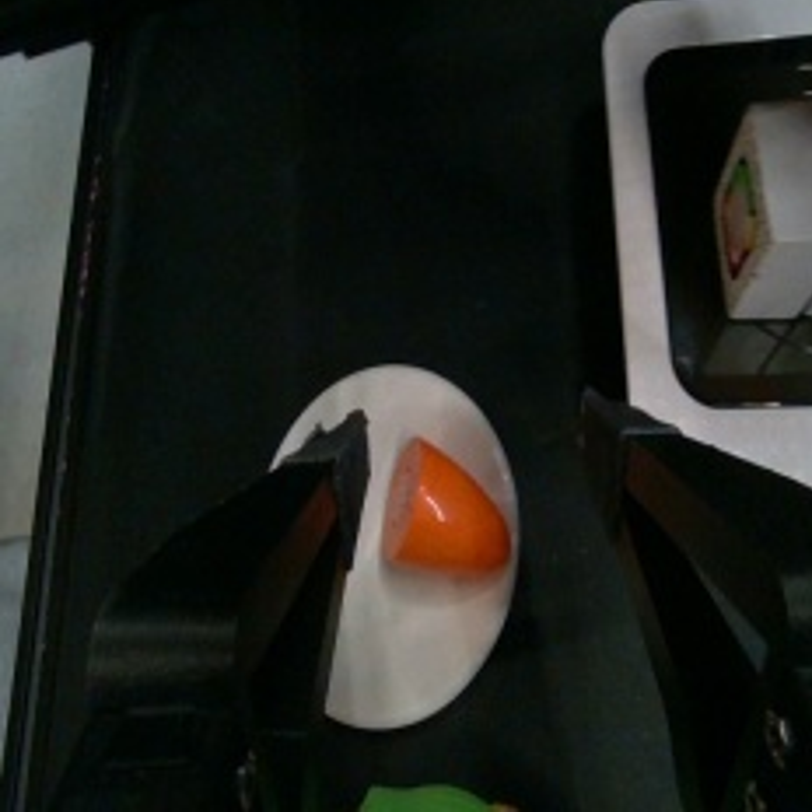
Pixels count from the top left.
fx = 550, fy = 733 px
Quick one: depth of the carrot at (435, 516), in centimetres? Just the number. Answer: 18.6
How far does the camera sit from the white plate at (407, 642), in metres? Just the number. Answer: 0.192
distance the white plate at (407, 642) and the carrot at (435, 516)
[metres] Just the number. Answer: 0.036
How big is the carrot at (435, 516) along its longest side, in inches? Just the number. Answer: 1.6
